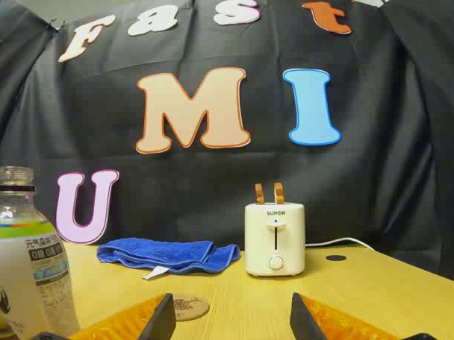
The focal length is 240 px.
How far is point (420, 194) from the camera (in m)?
0.70
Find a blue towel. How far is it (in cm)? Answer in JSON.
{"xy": [136, 251], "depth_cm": 64.6}
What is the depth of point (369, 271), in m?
0.48
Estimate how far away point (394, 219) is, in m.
0.72
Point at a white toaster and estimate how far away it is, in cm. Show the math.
Position in the image: (272, 218)
Opposite edges: (245, 229), (305, 230)
Apparent size = √((305 - 245)² + (230 - 229)²) = 60 px
Real size ≈ 12.9 cm
Depth = focal length × real size / apparent size = 240 × 12.9 / 60 = 51.6 cm
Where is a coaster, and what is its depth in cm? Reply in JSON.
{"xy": [193, 306], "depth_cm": 36.3}
